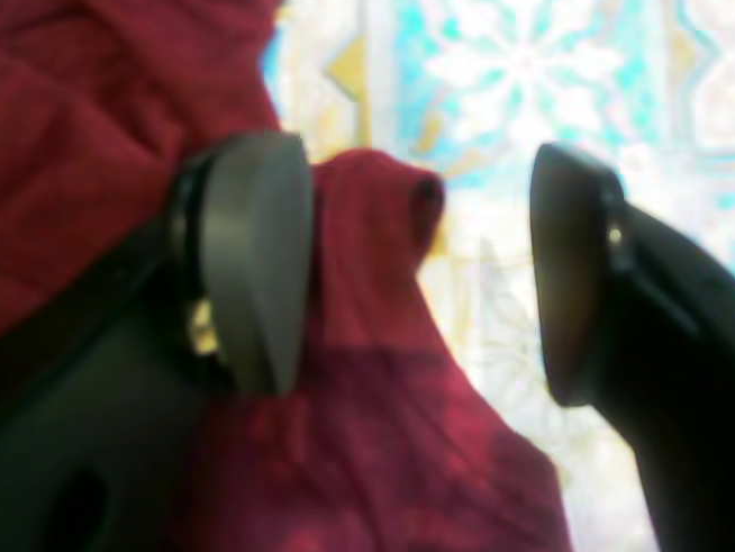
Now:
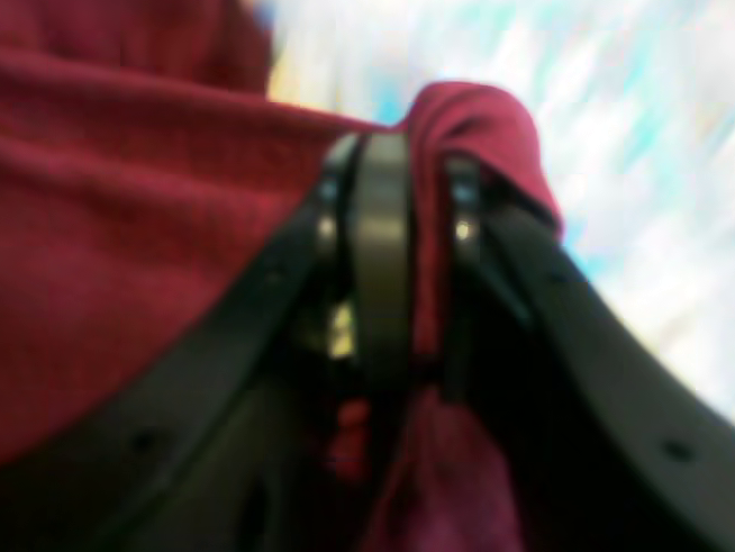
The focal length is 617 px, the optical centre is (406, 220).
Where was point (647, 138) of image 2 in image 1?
[635, 74]
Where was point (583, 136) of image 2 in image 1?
[581, 67]
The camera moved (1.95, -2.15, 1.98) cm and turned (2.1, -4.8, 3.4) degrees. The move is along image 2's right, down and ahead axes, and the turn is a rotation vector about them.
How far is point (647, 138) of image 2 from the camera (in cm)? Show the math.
Same point in image 1: (635, 74)
Lens distortion: small
With the camera's turn undone = (635, 74) rotated by (-2.1, 4.8, -3.4) degrees = (685, 78)
Disparity in y = 78 - 138 = -60 px
Pixels from centre = 78 - 220 = -142 px
Depth = (focal length * move down - pixels from centre * move ahead) / disparity = (617 * (-2.15) - (-142) * 1.98) / (-60) = (-1326.55 - (-281.16)) / (-60) = -1045.39 / (-60) = 17.4 cm
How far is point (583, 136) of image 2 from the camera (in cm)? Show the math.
Same point in image 1: (581, 67)
Lens distortion: small
With the camera's turn undone = (581, 67) rotated by (-2.1, 4.8, -3.4) degrees = (627, 75)
Disparity in y = 75 - 136 = -61 px
Pixels from centre = 75 - 220 = -145 px
Depth = (focal length * move down - pixels from centre * move ahead) / disparity = (617 * (-2.15) - (-145) * 1.98) / (-61) = (-1326.55 - (-287.1)) / (-61) = -1039.45 / (-61) = 17.0 cm
